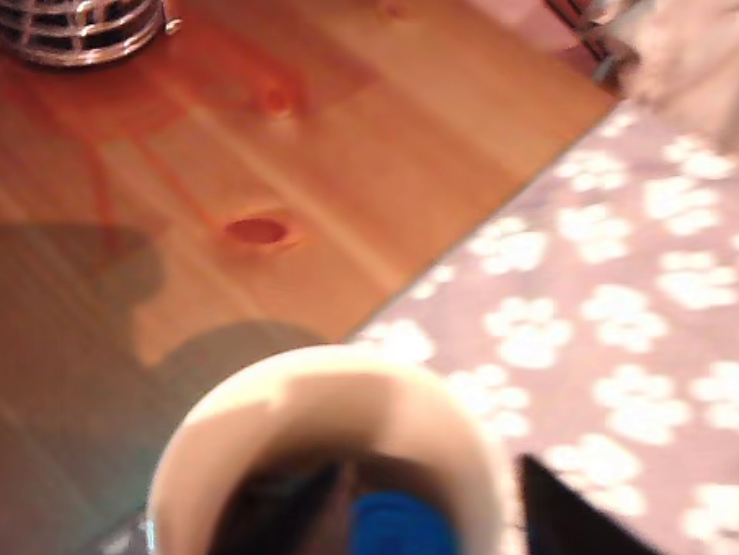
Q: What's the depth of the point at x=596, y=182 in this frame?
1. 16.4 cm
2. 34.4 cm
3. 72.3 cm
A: 2
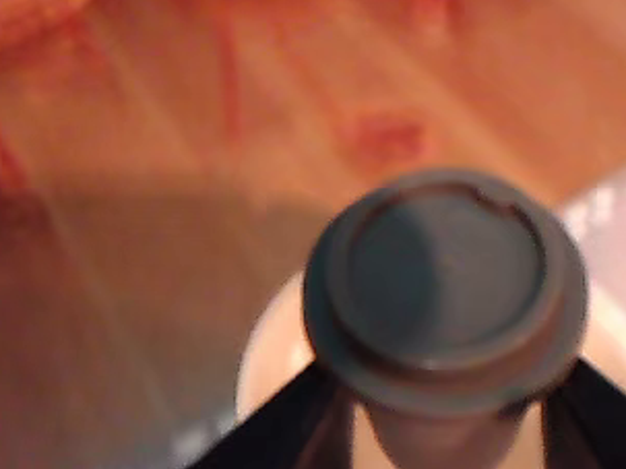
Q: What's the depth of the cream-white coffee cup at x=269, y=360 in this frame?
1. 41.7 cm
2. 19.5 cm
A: 2
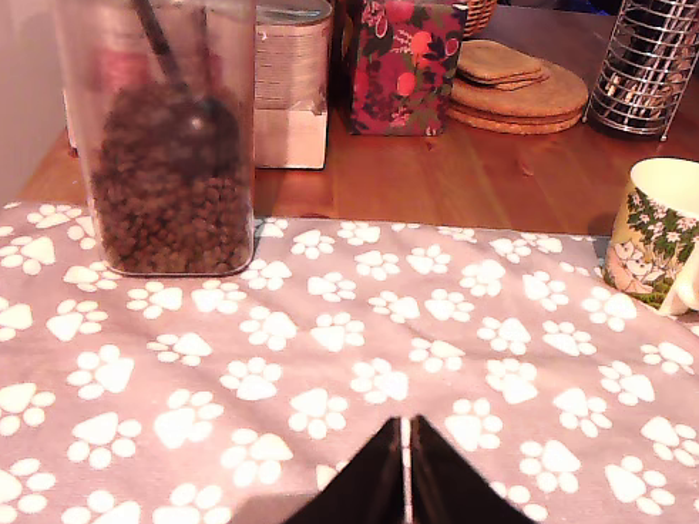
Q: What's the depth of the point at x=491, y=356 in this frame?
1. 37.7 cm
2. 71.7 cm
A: 1
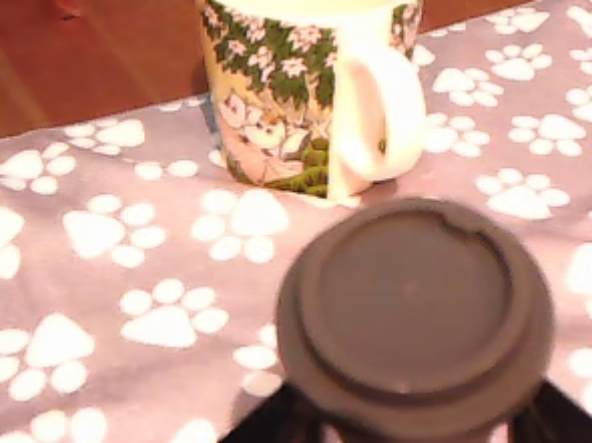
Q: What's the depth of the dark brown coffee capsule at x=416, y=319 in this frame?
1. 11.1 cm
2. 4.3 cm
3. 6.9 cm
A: 1
